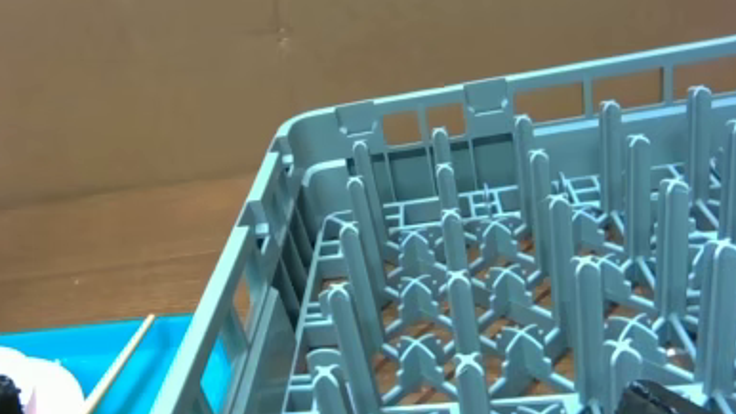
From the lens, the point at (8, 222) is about 66 cm away.
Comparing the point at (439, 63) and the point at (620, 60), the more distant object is the point at (439, 63).
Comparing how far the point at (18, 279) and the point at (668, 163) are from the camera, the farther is the point at (18, 279).
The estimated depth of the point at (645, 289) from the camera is 37 cm.
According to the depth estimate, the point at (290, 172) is 43 cm from the camera.
